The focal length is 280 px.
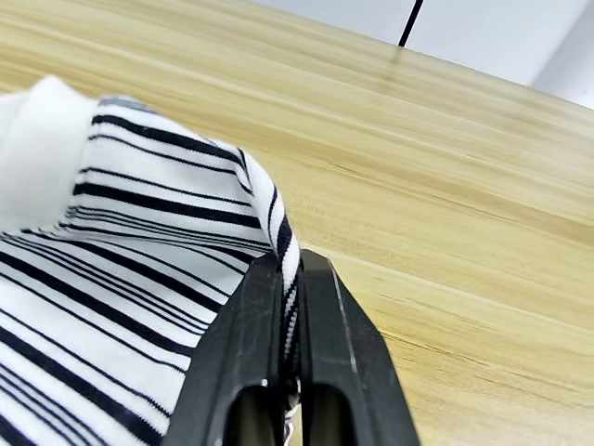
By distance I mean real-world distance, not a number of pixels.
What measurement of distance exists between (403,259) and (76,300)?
0.17 meters

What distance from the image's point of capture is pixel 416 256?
0.19m

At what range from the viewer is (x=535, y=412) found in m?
0.13

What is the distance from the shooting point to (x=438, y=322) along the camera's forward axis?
0.511ft

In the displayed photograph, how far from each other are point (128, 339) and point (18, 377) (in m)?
0.04

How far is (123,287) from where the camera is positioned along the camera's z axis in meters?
0.12

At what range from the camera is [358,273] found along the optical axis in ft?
0.55

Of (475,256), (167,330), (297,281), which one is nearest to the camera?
(297,281)

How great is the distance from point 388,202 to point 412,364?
0.13 meters

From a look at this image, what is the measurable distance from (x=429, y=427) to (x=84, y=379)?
13.7 cm

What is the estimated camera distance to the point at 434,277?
180 mm

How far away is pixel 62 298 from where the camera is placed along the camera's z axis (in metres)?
0.12

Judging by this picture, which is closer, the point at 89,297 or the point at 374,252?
the point at 89,297

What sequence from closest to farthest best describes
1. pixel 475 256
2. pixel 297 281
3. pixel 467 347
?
pixel 297 281, pixel 467 347, pixel 475 256

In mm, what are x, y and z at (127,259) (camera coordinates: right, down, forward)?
(-71, 8, 119)

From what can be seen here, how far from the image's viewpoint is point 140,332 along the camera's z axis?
11.1 cm

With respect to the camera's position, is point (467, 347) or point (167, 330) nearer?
point (167, 330)

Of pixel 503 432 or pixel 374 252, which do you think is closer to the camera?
pixel 503 432

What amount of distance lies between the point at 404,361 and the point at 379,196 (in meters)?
0.13

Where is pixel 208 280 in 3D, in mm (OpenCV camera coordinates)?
(-37, 17, 118)

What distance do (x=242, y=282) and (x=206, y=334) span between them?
0.045 ft

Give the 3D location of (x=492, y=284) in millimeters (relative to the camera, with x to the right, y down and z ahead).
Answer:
(129, 30, 185)

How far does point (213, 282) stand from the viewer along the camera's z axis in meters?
0.12
